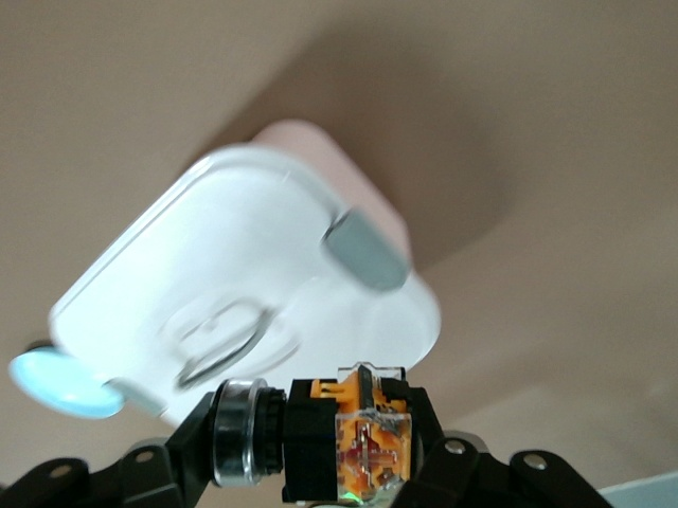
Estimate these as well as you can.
How much is the distance from the white box @ column 244, row 297 to the orange switch @ column 353, row 434?
(A) 4 inches
(B) 8 inches
B
Is the camera closer to the white box @ column 244, row 297 than to the orange switch @ column 353, row 434?
(A) Yes
(B) No
B
I want to know how far the spot at column 101, row 213 is from the camera.
(A) 19 inches
(B) 34 inches
A
What's the range from the camera to the spot at column 286, row 55?
(A) 149 inches
(B) 14 inches
(C) 68 inches
(D) 31 inches
B
Tell me how far it is between the spot at column 286, row 55 and the spot at column 199, row 321.
(A) 9 inches
(B) 4 inches
A
